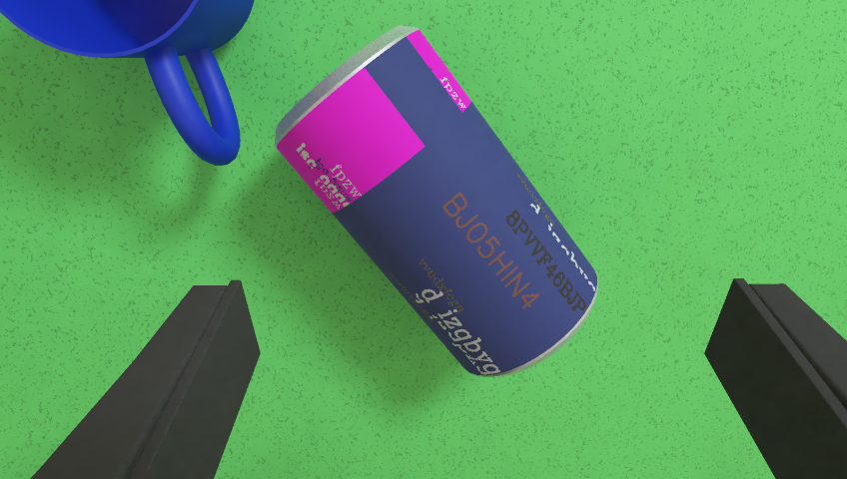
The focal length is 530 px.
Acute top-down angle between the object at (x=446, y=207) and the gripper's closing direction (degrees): 53
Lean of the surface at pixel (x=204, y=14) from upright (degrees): 4
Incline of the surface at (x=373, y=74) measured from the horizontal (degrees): 19
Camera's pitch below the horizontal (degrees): 75
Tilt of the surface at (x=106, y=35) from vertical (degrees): 5
